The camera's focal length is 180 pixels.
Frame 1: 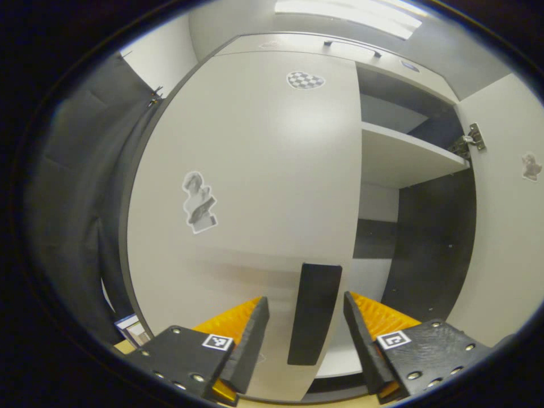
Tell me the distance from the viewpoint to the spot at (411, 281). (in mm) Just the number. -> 315
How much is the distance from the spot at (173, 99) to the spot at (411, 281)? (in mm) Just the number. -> 649
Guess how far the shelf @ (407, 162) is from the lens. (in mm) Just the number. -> 267
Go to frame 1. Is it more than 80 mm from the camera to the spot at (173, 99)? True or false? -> true
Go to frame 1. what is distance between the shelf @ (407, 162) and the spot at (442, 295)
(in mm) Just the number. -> 326
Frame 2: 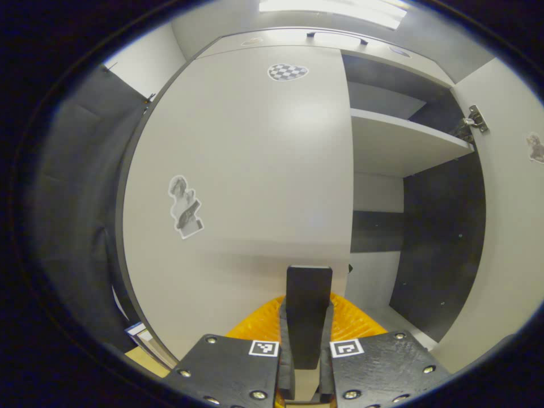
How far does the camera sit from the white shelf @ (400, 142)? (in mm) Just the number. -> 228
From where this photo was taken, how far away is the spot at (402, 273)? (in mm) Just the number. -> 377
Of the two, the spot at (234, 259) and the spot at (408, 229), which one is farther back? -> spot at (408, 229)
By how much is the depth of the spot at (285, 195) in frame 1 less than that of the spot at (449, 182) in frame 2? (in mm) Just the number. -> 60
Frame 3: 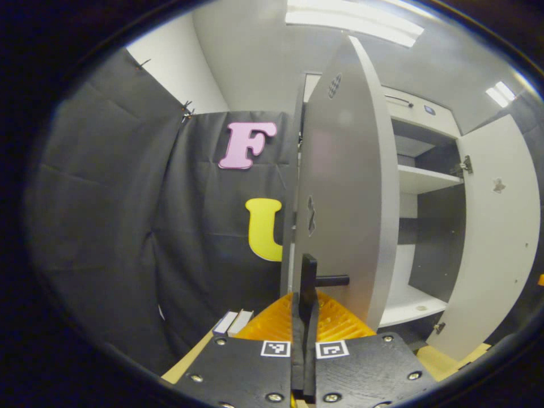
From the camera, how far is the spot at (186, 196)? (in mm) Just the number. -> 760
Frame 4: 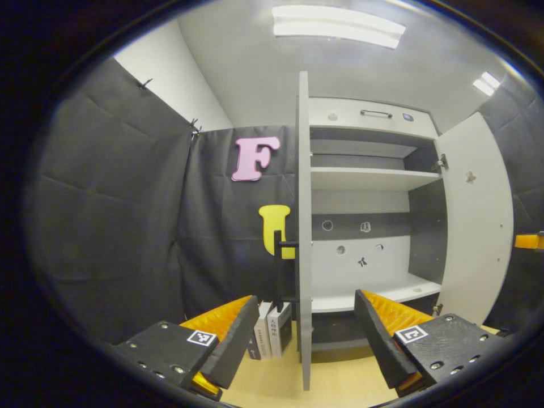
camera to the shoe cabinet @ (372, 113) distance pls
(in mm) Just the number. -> 307
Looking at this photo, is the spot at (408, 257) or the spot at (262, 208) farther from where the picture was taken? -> spot at (262, 208)
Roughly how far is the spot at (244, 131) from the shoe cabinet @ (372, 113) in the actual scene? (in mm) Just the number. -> 739
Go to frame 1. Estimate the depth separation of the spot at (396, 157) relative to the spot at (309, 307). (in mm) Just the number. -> 144
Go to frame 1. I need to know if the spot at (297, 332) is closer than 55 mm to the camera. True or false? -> false
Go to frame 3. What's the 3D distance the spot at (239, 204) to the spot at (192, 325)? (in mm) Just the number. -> 746
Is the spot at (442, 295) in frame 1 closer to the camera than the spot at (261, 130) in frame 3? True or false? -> true
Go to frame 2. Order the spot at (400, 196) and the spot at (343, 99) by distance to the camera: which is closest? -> spot at (343, 99)
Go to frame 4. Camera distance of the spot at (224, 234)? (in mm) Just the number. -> 830
